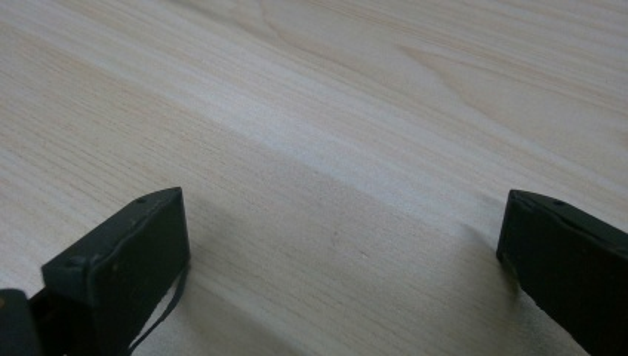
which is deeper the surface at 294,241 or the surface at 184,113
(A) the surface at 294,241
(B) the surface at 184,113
B

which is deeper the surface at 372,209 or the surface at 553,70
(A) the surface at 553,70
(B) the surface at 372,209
A

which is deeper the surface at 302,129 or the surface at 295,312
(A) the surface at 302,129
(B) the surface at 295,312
A

